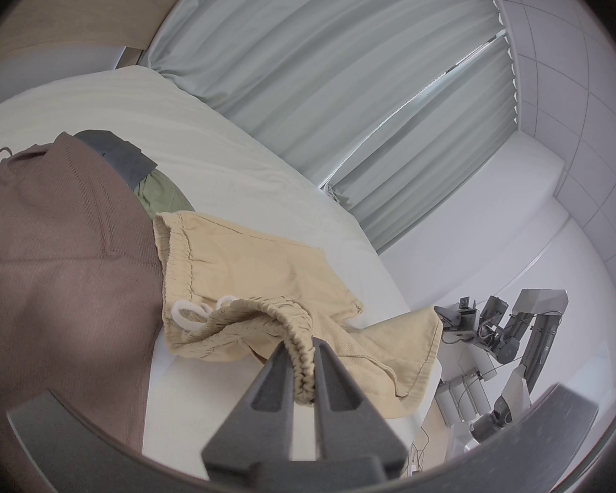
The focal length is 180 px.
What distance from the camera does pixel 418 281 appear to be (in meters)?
2.023

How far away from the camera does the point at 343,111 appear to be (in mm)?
1011

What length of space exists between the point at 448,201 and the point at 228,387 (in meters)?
2.565

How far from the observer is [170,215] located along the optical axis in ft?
0.600

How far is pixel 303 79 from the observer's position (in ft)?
2.689

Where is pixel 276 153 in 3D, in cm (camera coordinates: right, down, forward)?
(-21.0, -62.1, 114.2)

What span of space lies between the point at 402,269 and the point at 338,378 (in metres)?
2.382

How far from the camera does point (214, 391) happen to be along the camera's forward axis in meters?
0.153

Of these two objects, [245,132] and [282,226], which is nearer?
[282,226]

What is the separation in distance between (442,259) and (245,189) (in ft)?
7.466

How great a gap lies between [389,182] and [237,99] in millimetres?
1388

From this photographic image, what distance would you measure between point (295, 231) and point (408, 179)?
1544mm

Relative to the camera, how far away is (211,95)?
724 mm

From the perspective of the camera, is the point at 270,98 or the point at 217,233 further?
the point at 270,98

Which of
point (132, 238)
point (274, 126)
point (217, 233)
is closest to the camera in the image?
point (132, 238)

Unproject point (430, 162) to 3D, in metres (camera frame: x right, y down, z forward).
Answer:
(1.162, -0.785, 1.467)

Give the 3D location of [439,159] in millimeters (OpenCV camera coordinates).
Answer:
(1268, -826, 1448)

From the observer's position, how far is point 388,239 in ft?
7.032

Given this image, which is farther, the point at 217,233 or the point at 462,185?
the point at 462,185

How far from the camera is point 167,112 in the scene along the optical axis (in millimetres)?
407

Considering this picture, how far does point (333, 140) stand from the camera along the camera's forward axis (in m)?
1.165

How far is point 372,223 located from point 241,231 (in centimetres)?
175.4

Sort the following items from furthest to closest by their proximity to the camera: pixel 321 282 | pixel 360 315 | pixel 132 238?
pixel 360 315 → pixel 321 282 → pixel 132 238
